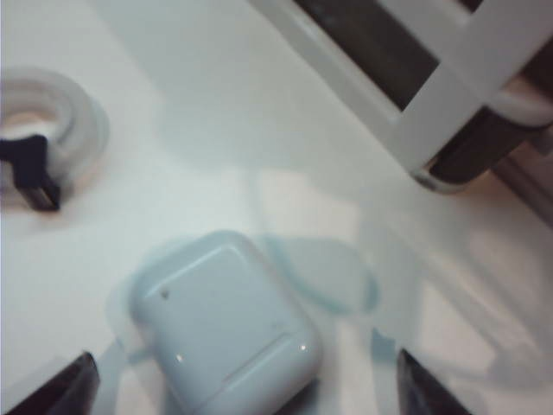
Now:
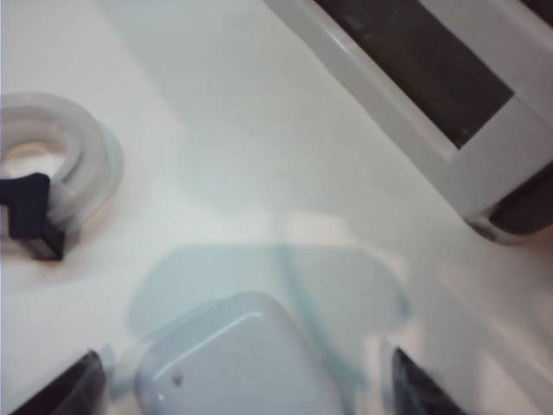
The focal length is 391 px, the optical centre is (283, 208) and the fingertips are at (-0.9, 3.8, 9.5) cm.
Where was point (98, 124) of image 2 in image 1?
[86, 96]
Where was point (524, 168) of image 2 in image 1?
[451, 124]
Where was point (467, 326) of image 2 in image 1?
[409, 259]
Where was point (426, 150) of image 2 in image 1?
[376, 113]
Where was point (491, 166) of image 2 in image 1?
[427, 124]
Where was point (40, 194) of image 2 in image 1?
[40, 151]
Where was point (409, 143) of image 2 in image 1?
[362, 109]
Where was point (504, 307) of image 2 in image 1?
[442, 244]
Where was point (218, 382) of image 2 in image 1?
[198, 297]
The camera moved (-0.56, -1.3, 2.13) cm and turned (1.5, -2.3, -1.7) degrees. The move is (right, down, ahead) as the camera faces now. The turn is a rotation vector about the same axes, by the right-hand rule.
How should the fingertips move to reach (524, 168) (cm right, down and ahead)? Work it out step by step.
In image 1: (451, 124)
Lens distortion: small
With the camera's turn undone = (451, 124) rotated by (-1.5, 2.3, 1.7) degrees = (471, 139)
Disparity in x = 471 − 524 = -53 px
Pixels from centre = 471 − 283 = 188 px
Depth = (focal length × move right − pixels from centre × move ahead) ÷ disparity = (391 × (-0.56) − 188 × 2.13) ÷ (-53) = (-218.96 − 400.44) ÷ (-53) = -619.4 ÷ (-53) = 11.7 cm
Right of the camera = (x − centre x) × depth ÷ focal length = (524 − 283) × 11.7 ÷ 391 = 7.2 cm
Down from the camera = (y − centre y) × depth ÷ focal length = (168 − 208) × 11.7 ÷ 391 = -1.2 cm
From the fingertips = (right, down, depth) − fingertips = (7.2, -1.2, 11.7) − (-0.9, 3.8, 9.5) = (8.1, -5.0, 2.2) cm
Between the fingers? no
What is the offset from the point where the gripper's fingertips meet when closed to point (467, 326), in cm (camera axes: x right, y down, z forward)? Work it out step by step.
In image 1: (409, 259)
Lens distortion: small
With the camera's turn undone = (409, 259) rotated by (-1.5, 2.3, 1.7) degrees = (425, 274)
Disparity in y = 274 − 326 = -52 px
Pixels from centre = 274 − 208 = 66 px
Depth = (focal length × move down − pixels from centre × move ahead) ÷ disparity = (391 × (-1.3) − 66 × 2.13) ÷ (-52) = (-508.3 − 140.58) ÷ (-52) = -648.88 ÷ (-52) = 12.5 cm
Right of the camera = (x − centre x) × depth ÷ focal length = (467 − 283) × 12.5 ÷ 391 = 5.9 cm
Down from the camera = (y − centre y) × depth ÷ focal length = (326 − 208) × 12.5 ÷ 391 = 3.8 cm
From the fingertips = (right, down, depth) − fingertips = (5.9, 3.8, 12.5) − (-0.9, 3.8, 9.5) = (6.8, 0.0, 3.0) cm
Between the fingers? no
